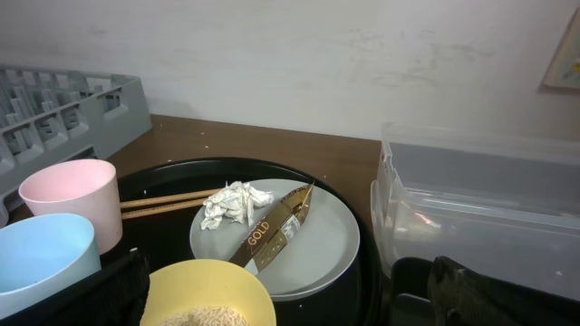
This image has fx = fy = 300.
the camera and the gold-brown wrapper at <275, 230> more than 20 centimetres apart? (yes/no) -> Yes
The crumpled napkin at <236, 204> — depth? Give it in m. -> 0.380 metres
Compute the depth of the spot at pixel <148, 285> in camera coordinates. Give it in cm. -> 9.5 centimetres
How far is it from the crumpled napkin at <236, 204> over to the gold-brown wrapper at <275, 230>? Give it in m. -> 0.077 metres
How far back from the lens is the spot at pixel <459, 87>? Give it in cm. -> 54.5 centimetres
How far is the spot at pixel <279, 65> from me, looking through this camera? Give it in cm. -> 58.7 centimetres
